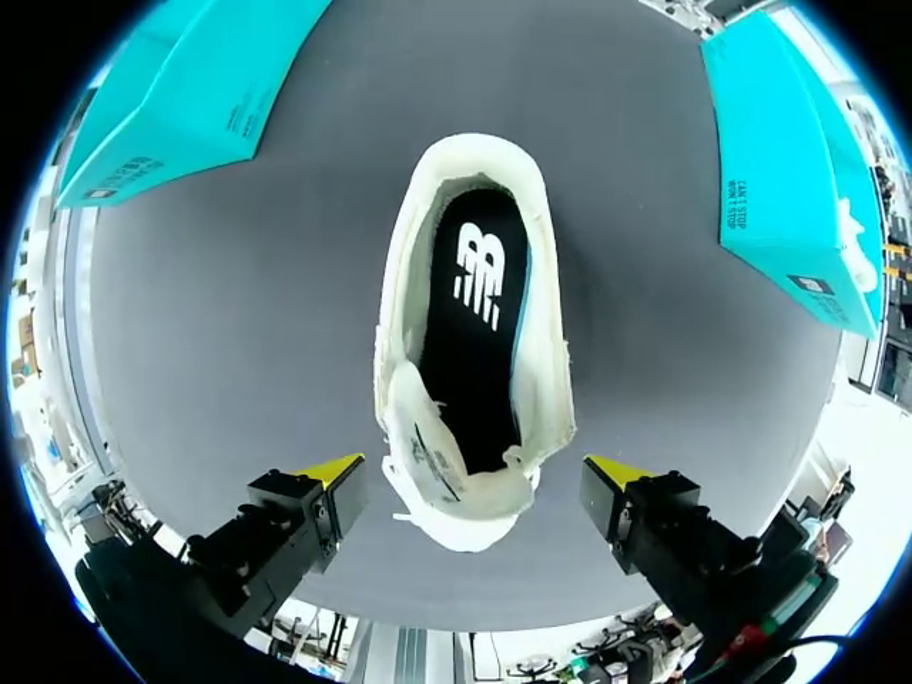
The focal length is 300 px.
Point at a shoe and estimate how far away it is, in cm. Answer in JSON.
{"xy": [473, 399], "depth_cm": 17.4}
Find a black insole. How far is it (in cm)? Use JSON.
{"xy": [479, 264], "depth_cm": 16.0}
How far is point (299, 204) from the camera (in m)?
0.180
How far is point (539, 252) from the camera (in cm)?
11.8
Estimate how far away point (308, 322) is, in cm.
20.5
